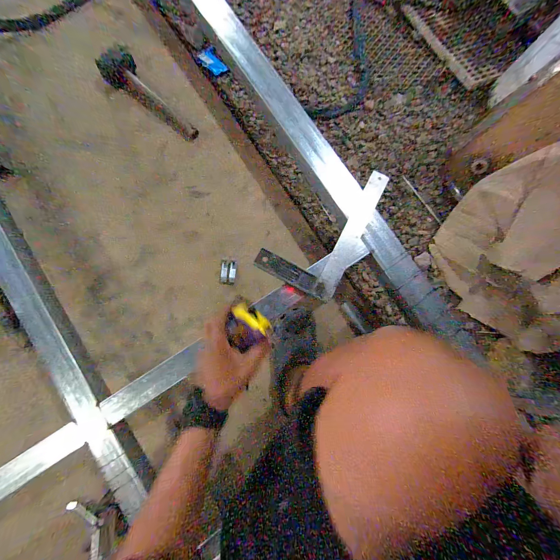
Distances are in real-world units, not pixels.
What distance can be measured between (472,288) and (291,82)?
35.15 inches

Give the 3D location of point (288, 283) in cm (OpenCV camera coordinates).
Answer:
(1.9, 0.8, 53.8)

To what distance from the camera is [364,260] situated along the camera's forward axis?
1.858 feet

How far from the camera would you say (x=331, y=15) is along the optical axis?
890mm

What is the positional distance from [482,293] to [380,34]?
38.06 inches

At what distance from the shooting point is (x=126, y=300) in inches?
24.52

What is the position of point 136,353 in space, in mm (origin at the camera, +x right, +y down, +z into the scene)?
(-352, 181, 601)

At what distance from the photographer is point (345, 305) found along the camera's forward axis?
0.574 metres

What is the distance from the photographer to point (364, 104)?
82.9 cm

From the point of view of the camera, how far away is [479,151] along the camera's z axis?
70.5 cm

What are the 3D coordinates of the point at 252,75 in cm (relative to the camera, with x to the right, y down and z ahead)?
(-6.7, -50.6, 60.7)

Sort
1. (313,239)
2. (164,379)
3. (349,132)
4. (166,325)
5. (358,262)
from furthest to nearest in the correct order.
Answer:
(349,132) > (313,239) > (166,325) > (358,262) > (164,379)

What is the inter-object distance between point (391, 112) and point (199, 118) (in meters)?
0.631

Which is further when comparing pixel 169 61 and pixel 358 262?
pixel 169 61

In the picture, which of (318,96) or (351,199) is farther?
(318,96)

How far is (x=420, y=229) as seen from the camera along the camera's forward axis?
2.579 ft

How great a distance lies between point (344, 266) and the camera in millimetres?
555

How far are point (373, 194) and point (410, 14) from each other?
90.1cm

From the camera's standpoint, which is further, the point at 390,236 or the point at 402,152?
the point at 402,152

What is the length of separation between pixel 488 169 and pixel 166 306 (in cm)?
97.1

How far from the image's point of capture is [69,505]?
1.753 feet

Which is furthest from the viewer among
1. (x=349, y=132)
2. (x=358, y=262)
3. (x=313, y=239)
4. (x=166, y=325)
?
(x=349, y=132)

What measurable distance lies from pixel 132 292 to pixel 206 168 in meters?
0.406
